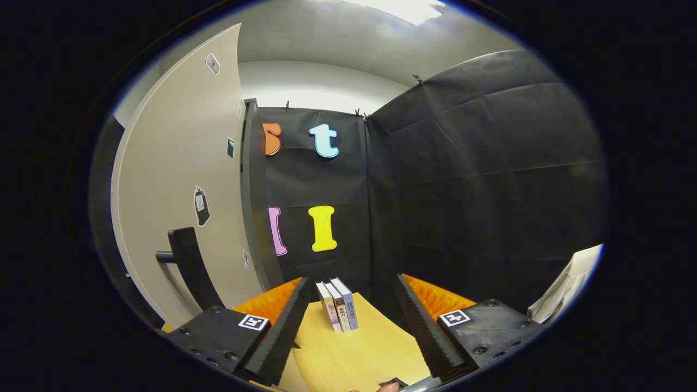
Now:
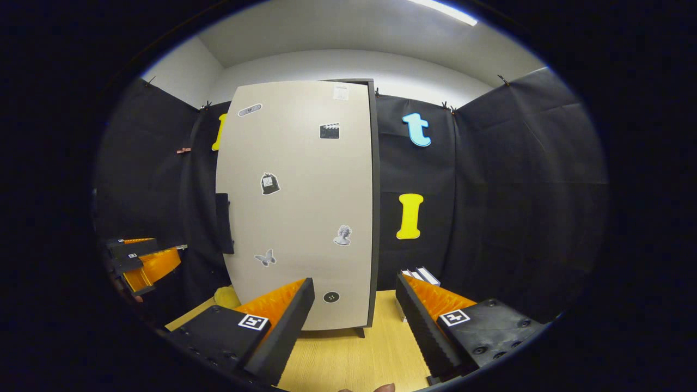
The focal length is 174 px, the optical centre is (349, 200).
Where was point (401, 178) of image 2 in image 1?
[308, 192]
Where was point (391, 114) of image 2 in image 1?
[298, 128]
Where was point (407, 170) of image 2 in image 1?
[313, 183]
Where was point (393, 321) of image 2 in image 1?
[324, 331]
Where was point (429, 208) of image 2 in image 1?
[342, 217]
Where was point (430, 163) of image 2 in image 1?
[340, 173]
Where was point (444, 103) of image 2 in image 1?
[357, 110]
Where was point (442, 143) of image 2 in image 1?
[353, 151]
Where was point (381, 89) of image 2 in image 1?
[291, 102]
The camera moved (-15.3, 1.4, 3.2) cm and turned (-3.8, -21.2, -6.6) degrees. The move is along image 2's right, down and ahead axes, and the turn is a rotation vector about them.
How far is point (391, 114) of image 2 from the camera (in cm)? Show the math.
Match in image 1: (298, 128)
Lens distortion: too large to triangulate
Depth by eye ~ 94.8 cm
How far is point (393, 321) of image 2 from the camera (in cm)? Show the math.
Match in image 1: (324, 331)
Lens distortion: too large to triangulate
Depth by eye ~ 54.9 cm
